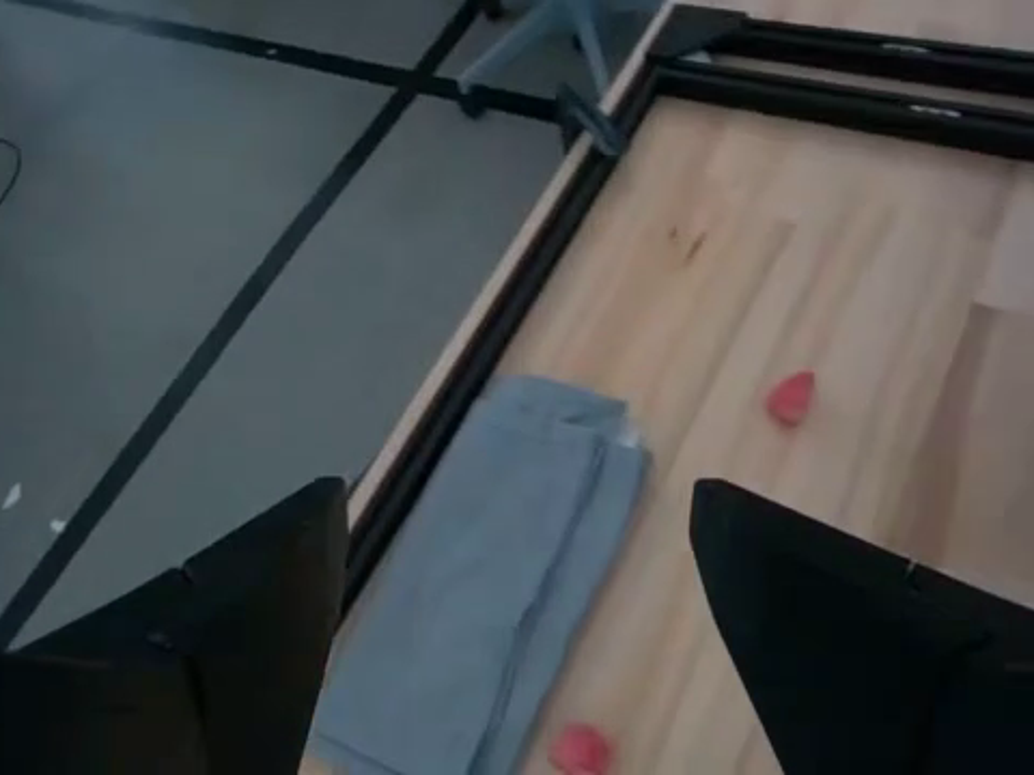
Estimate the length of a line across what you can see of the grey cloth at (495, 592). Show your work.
Actual size ≈ 11.6 cm
Edges: (395, 546), (573, 629)
Size in pixels = √((573 - 395)² + (629 - 546)²) = 196 px
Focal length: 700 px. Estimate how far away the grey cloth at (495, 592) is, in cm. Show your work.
Depth = focal length × actual size / size in pixels = 700 × 11.6 / 196 = 41.4 cm
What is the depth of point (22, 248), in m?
2.058
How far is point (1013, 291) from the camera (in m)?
0.413
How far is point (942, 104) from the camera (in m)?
0.469
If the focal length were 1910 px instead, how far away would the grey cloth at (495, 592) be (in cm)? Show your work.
Depth = focal length × actual size / size in pixels = 1910 × 11.6 / 196 = 113.0 cm
